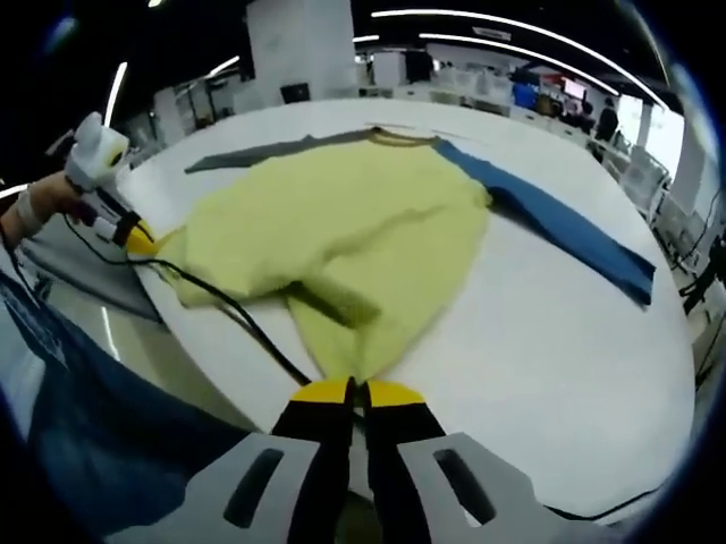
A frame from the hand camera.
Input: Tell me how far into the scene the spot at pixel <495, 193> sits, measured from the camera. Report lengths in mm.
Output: about 222 millimeters
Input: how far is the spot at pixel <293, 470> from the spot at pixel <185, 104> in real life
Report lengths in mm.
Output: about 6990 millimeters
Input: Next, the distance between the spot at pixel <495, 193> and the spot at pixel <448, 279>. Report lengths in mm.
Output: about 141 millimeters
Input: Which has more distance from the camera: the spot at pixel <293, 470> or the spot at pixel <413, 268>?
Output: the spot at pixel <413, 268>
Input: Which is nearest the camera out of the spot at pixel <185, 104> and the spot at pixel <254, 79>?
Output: the spot at pixel <254, 79>
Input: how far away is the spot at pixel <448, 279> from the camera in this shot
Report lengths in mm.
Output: about 159 millimeters
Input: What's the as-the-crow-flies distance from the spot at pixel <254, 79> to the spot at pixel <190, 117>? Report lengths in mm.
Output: about 3415 millimeters
